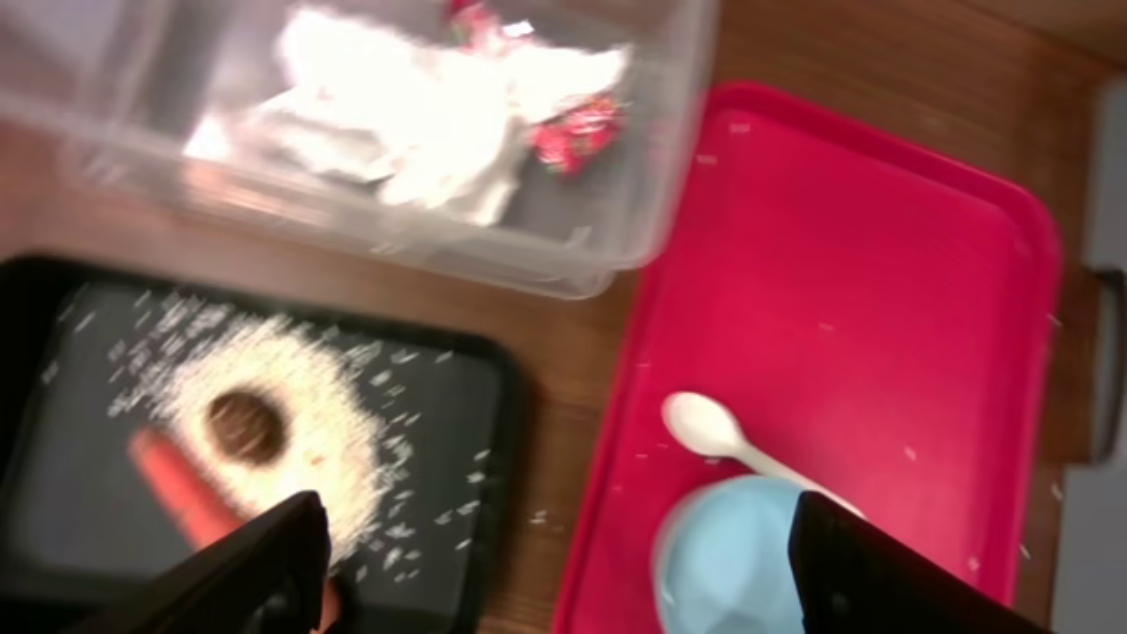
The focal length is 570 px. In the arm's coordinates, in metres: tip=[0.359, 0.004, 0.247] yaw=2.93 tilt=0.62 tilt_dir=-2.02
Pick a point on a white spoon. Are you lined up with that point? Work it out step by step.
White spoon: pixel (701, 423)
Where the gripper would land if it went straight down: (492, 434)
Gap right in the picture ≈ 0.132 m
Gap up in the picture ≈ 0.007 m
Picture right, in the arm's axes = (cos(yaw), sin(yaw)) = (cos(2.93), sin(2.93)) = (-0.978, 0.210)
Picture up, in the arm's axes = (-sin(yaw), cos(yaw)) = (-0.210, -0.978)
Move = gap right * picture right + gap up * picture up = 0.132 * (-0.978, 0.210) + 0.007 * (-0.210, -0.978) = (-0.131, 0.021) m
Goal = tip + move = (0.359, 0.004) + (-0.131, 0.021) = (0.228, 0.025) m
Length of the move = sqrt((-0.131)^2 + 0.021^2) = 0.133 m
Lined up (within 0.02 m)? 0.133 >= 0.02, so no
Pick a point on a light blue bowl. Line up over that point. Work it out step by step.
Light blue bowl: pixel (726, 590)
Where the gripper would land if it went straight down: (492, 434)
Gap right in the picture ≈ 0.147 m
Gap up in the picture ≈ -0.096 m
Picture right, in the arm's axes = (cos(yaw), sin(yaw)) = (cos(2.93), sin(2.93)) = (-0.978, 0.210)
Picture up, in the arm's axes = (-sin(yaw), cos(yaw)) = (-0.210, -0.978)
Move = gap right * picture right + gap up * picture up = 0.147 * (-0.978, 0.210) + (-0.096) * (-0.210, -0.978) = (-0.124, 0.125) m
Goal = tip + move = (0.359, 0.004) + (-0.124, 0.125) = (0.235, 0.129) m
Length of the move = sqrt((-0.124)^2 + 0.125^2) = 0.176 m
Lined up before the move (within 0.02 m)? 0.176 >= 0.02, so no
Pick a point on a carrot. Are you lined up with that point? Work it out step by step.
Carrot: pixel (205, 518)
Where the gripper would land if it went straight down: (492, 434)
Gap right in the picture ≈ -0.148 m
Gap up in the picture ≈ -0.042 m
Picture right, in the arm's axes = (cos(yaw), sin(yaw)) = (cos(2.93), sin(2.93)) = (-0.978, 0.210)
Picture up, in the arm's axes = (-sin(yaw), cos(yaw)) = (-0.210, -0.978)
Move = gap right * picture right + gap up * picture up = -0.148 * (-0.978, 0.210) + (-0.042) * (-0.210, -0.978) = (0.154, 0.010) m
Goal = tip + move = (0.359, 0.004) + (0.154, 0.010) = (0.513, 0.014) m
Length of the move = sqrt(0.154^2 + 0.010^2) = 0.154 m
Lined up (within 0.02 m)? 0.154 >= 0.02, so no
